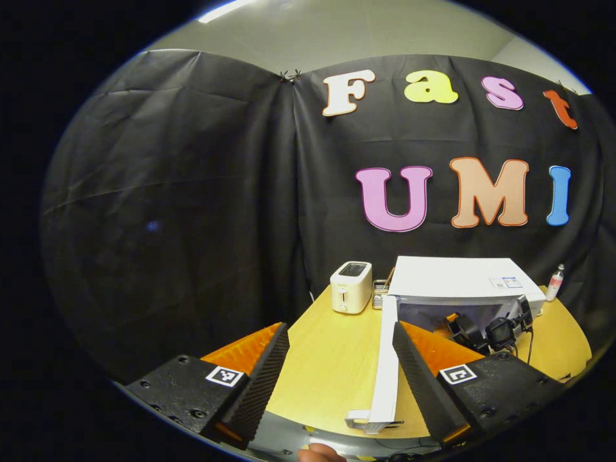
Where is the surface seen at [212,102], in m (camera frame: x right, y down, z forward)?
(-0.386, -0.540, 0.568)

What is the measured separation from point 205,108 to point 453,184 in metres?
0.982

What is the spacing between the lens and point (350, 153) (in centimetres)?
81.8

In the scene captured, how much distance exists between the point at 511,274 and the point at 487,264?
10.2 cm

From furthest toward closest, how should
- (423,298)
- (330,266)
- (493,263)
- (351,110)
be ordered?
1. (330,266)
2. (351,110)
3. (493,263)
4. (423,298)

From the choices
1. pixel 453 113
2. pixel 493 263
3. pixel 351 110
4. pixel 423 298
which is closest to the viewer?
pixel 423 298

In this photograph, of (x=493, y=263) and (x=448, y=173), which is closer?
(x=493, y=263)

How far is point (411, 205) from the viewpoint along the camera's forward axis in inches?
28.60

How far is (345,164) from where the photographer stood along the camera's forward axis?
2.762 ft

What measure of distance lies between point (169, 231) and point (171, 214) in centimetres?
5.5

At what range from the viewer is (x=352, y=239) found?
35.34 inches

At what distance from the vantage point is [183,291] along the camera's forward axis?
53.3 centimetres

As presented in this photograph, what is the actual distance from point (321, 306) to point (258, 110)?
0.984 metres

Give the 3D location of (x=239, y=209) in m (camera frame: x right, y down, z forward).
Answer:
(-0.252, -0.088, 0.712)

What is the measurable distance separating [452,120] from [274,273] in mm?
1052

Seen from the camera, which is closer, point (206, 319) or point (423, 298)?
point (423, 298)

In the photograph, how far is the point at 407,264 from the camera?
1.782 feet

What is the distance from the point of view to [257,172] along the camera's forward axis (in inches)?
30.42

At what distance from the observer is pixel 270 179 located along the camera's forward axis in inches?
33.27

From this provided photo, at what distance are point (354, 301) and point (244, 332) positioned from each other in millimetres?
449

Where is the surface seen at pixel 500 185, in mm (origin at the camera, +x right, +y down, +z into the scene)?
(698, -205, 491)

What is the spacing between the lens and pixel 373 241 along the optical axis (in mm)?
847

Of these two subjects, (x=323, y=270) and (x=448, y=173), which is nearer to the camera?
(x=448, y=173)
